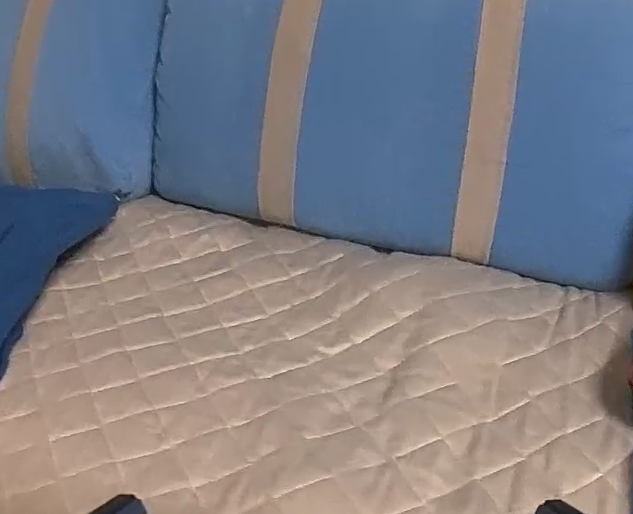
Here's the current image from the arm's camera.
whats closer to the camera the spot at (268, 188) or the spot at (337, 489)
The spot at (337, 489)
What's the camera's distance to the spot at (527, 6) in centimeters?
54.8 cm
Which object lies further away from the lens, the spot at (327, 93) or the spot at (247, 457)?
The spot at (327, 93)
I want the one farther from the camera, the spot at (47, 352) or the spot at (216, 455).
The spot at (47, 352)
